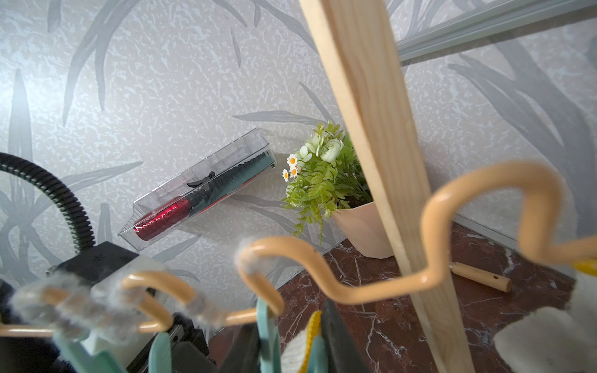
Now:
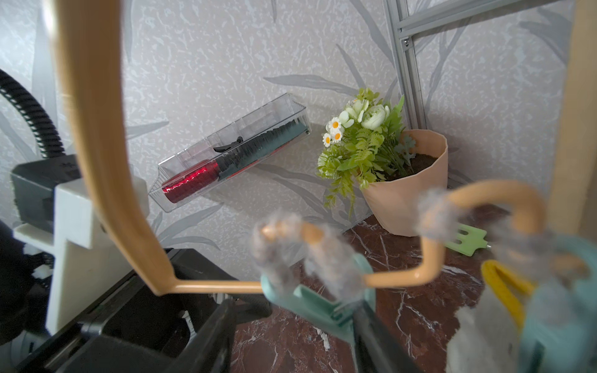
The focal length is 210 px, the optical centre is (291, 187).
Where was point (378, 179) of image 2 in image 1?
[342, 206]
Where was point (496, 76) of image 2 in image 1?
[439, 108]
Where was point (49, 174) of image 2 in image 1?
moved
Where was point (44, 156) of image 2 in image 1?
moved
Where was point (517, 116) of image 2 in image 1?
[462, 142]
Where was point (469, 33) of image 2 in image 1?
[412, 71]
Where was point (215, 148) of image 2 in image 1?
[188, 184]
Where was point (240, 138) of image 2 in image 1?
[211, 173]
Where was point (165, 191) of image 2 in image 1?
[136, 230]
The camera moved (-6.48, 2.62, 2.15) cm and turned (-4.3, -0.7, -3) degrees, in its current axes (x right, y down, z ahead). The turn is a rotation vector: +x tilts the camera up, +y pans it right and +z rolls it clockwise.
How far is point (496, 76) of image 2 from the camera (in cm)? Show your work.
Match in image 1: (439, 108)
Lens distortion: small, but non-square pixels can throw off triangulation
Depth ≈ 38.3 cm
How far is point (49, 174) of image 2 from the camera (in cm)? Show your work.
Match in image 1: it moved, so can't triangulate
Depth ≈ 10.0 cm
